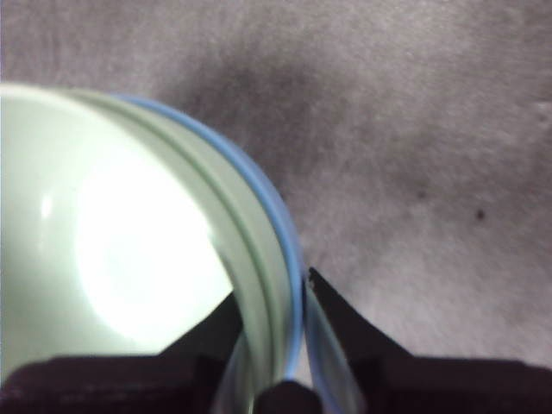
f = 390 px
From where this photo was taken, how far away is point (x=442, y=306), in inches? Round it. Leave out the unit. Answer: 7
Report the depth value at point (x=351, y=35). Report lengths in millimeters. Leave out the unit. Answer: 171
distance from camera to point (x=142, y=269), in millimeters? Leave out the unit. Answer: 157
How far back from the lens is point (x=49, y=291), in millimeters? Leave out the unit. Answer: 156
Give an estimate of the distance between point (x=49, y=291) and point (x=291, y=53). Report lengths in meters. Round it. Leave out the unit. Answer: 0.14
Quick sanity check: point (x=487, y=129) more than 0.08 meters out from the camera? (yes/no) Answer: Yes
